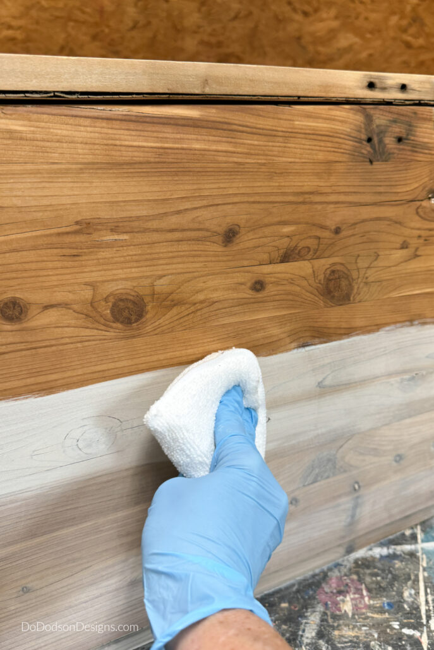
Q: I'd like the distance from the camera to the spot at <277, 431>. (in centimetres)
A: 67.6 cm.
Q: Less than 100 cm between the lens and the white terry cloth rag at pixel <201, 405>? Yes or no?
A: Yes.
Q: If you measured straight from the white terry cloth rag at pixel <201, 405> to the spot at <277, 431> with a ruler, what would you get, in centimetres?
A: 11.2 cm.
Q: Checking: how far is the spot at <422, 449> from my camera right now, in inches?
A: 30.7 in.
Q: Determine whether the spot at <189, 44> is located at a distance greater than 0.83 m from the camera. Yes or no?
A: No.
